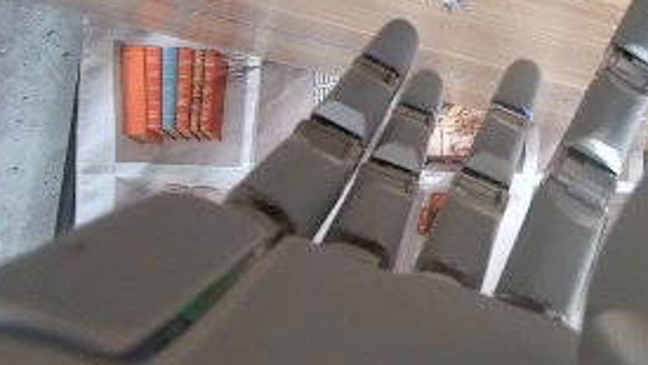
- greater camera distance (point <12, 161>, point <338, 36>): Point <12, 161>.
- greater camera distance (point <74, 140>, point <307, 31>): Point <74, 140>.
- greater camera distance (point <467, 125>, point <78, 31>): Point <78, 31>.
